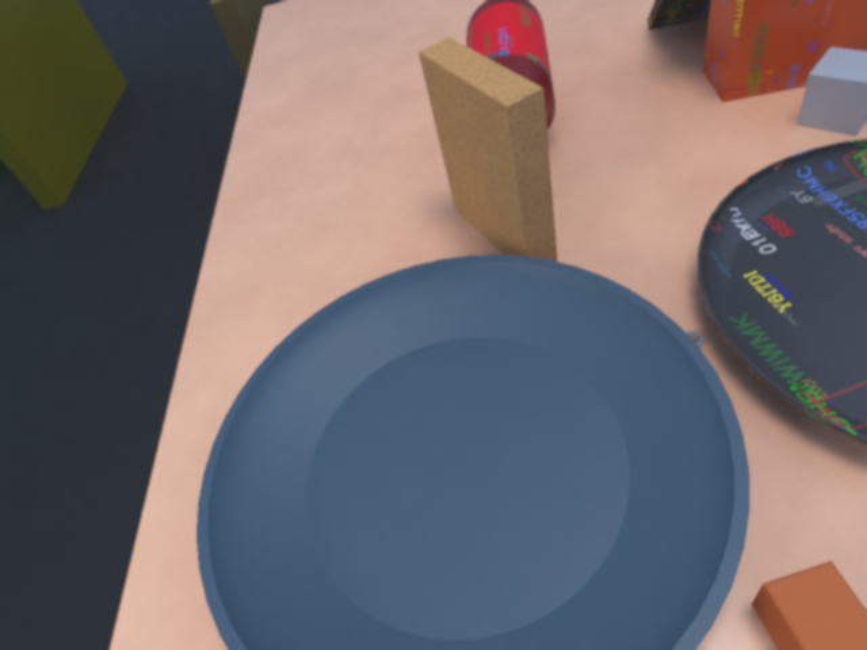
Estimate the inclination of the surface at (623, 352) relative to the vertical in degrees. 64°
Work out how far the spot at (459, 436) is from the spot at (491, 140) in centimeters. 14 cm
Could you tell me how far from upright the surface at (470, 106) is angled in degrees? 0°
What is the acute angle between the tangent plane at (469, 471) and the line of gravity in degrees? 90°
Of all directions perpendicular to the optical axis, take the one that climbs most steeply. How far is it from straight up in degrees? 47°
